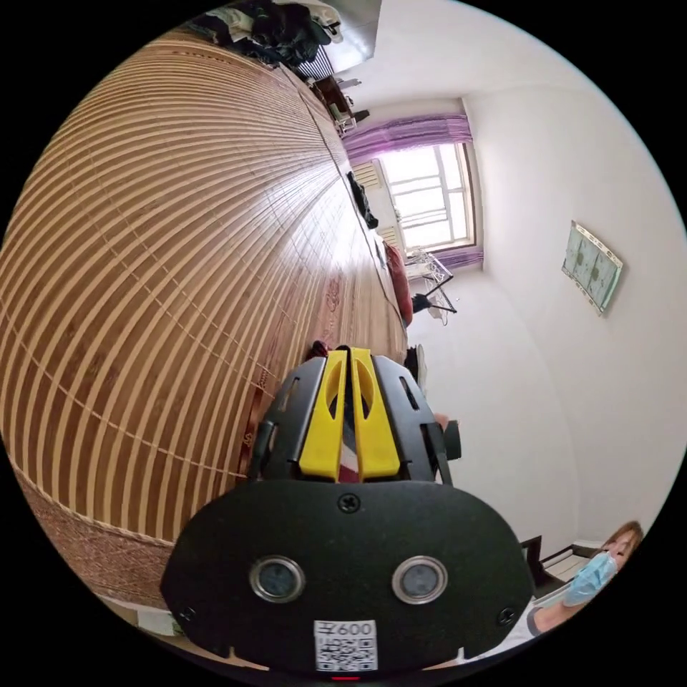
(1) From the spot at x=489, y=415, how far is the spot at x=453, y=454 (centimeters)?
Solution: 129.9 cm
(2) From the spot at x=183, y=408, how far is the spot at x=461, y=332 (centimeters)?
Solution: 500.1 cm
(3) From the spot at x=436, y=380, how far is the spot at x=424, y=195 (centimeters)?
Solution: 452.6 cm
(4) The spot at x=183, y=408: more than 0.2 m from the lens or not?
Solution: no
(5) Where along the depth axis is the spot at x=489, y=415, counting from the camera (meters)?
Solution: 3.042 m
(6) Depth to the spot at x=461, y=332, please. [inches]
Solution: 166.6 in
